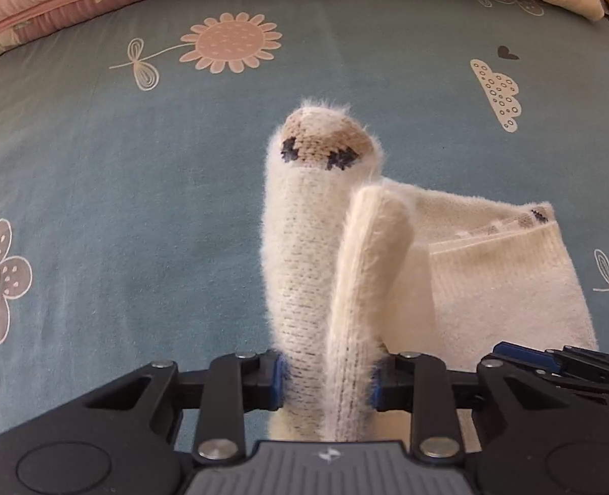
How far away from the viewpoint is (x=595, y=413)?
5.6 cm

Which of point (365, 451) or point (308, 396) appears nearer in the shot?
point (365, 451)

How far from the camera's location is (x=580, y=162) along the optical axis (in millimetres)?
419

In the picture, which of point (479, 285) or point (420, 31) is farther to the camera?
point (420, 31)

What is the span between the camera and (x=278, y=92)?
443 millimetres

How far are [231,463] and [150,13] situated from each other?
668 mm

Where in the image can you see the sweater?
(333, 262)

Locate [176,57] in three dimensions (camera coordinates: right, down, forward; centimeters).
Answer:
(-18.6, -26.8, 46.5)

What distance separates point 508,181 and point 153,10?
60.8 centimetres

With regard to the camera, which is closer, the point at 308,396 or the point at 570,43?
the point at 308,396

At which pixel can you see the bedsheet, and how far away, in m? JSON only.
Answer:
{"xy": [105, 186], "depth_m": 0.397}

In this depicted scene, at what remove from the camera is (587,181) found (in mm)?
410

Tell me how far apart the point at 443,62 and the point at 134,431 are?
1.816ft

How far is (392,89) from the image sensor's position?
44.5cm

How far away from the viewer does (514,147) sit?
420 millimetres

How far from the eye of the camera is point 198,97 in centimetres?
43.9

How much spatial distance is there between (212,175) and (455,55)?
387 mm

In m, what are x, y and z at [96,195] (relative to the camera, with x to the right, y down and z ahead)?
(-0.247, -0.061, 0.394)

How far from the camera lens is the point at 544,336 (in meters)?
0.308
